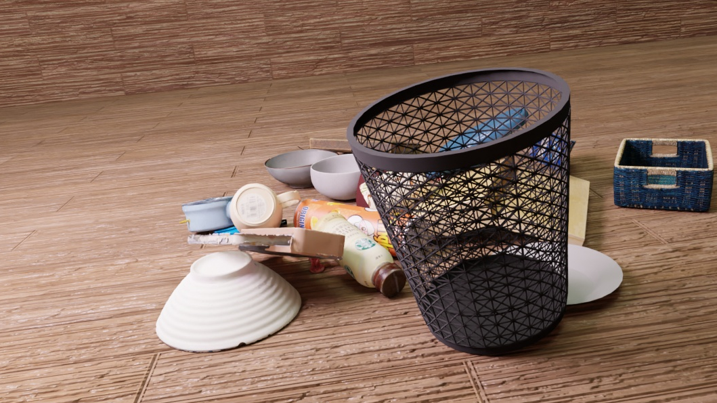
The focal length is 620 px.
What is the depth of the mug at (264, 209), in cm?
96.5
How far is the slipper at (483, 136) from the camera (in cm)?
107.4
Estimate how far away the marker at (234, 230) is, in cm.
103.5
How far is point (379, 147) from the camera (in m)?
1.36
